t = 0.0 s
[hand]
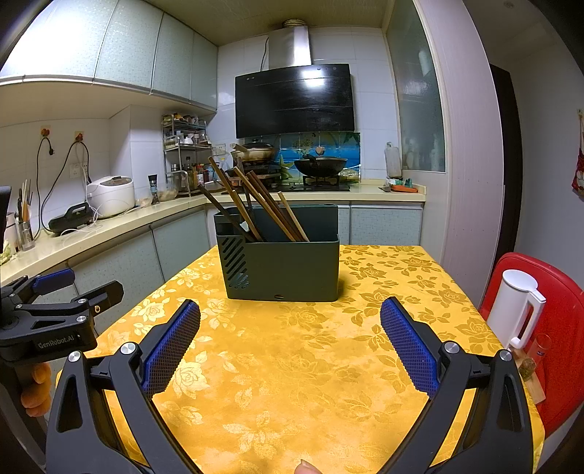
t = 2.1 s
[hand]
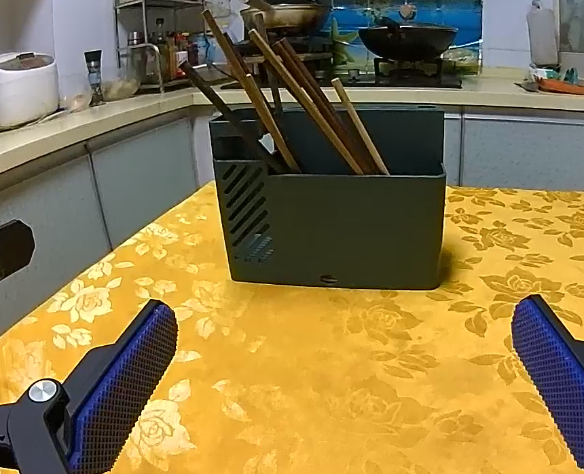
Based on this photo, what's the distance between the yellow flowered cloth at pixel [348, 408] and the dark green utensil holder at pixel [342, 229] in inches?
Just about 6.4 in.
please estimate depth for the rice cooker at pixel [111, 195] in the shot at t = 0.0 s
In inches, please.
33.2 in or so.
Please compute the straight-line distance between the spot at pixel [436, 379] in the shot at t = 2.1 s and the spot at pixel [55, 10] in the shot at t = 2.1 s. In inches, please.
The distance is about 55.8 in.
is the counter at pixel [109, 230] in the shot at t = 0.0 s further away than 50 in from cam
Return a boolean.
False
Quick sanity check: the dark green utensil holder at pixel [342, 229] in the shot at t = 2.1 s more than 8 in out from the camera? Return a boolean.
True
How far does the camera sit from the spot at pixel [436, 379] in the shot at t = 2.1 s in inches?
Looks like 10.8 in.
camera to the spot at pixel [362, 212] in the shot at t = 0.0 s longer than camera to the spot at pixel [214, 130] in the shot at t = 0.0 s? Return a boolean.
False
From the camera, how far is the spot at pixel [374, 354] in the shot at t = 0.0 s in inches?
Somewhere near 10.0 in.
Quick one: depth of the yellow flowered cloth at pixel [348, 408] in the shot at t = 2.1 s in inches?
10.4 in, roughly.
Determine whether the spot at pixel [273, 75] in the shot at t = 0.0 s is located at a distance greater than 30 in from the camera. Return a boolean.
True
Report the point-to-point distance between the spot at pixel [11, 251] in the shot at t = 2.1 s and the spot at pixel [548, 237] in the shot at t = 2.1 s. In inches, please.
It comes to 20.4 in.
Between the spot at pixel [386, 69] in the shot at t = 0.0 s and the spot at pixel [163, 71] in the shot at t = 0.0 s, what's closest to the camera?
Should be the spot at pixel [163, 71] in the shot at t = 0.0 s.
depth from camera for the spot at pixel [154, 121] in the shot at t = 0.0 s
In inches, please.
It's 45.0 in away.
